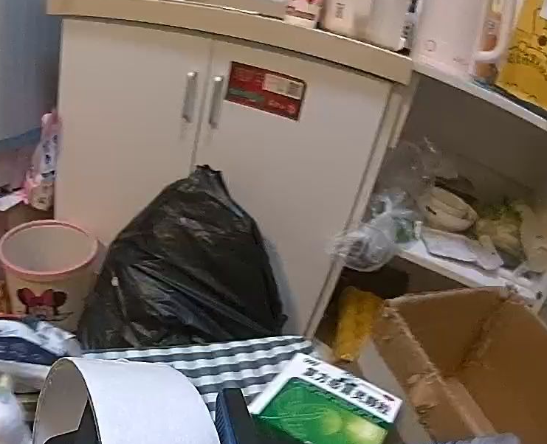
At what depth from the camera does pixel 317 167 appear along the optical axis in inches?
34.11

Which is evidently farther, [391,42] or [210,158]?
[210,158]

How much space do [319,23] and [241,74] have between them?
0.196 m

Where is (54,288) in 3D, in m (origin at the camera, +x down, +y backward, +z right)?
(0.139, -0.901, -0.472)

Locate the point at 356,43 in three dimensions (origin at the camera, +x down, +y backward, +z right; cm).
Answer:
(-30.8, -74.2, 15.6)

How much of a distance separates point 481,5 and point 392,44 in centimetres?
21.6

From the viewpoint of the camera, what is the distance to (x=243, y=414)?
10.2 centimetres

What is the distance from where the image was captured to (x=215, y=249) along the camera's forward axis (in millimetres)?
836

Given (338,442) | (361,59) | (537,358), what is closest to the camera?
(338,442)

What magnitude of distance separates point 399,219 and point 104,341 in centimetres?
63.9

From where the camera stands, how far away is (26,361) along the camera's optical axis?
0.259 metres

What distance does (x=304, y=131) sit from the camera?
0.845 meters

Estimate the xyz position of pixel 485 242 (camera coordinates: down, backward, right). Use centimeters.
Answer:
(3.1, -99.7, 50.6)

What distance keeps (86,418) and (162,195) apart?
813 millimetres

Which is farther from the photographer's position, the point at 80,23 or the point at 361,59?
the point at 80,23

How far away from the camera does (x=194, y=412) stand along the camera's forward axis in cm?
9.9

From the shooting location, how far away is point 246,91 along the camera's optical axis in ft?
2.756

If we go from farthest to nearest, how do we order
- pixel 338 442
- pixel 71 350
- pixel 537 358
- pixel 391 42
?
pixel 391 42 > pixel 537 358 > pixel 71 350 > pixel 338 442

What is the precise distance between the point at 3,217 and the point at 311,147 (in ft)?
2.482

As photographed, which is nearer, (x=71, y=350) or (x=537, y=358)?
(x=71, y=350)

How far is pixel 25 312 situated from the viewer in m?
0.922

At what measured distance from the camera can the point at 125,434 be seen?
86 millimetres

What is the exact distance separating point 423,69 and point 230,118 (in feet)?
1.243
